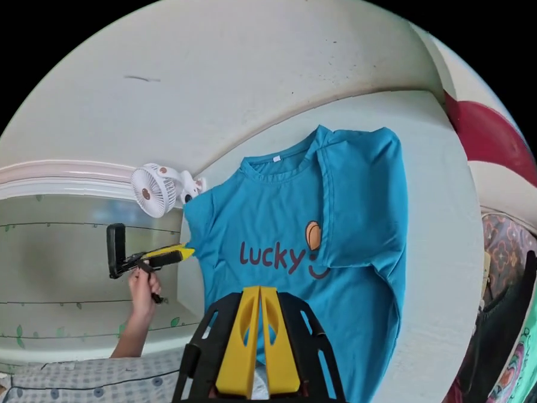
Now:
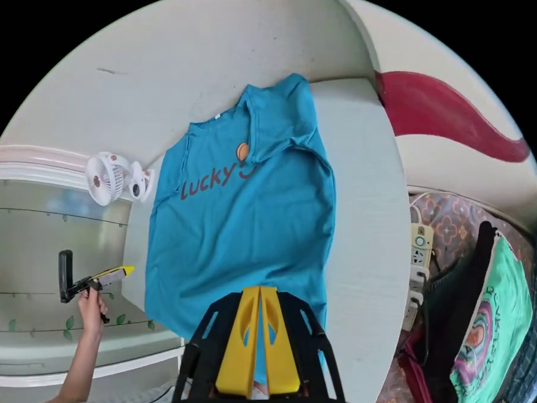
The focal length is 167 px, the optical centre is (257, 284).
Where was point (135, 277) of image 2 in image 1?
[192, 285]
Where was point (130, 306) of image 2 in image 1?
[185, 310]
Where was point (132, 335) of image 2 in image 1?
[185, 336]
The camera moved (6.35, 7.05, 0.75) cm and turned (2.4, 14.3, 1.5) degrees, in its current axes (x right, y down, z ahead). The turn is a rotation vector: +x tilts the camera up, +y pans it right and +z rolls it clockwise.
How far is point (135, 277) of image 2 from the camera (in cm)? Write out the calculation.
Same point in image 1: (192, 285)
Lens distortion: too large to triangulate
Depth ~ 53.0 cm
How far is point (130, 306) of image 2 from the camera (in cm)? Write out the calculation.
Same point in image 1: (185, 310)
Lens distortion: too large to triangulate
Depth ~ 71.4 cm
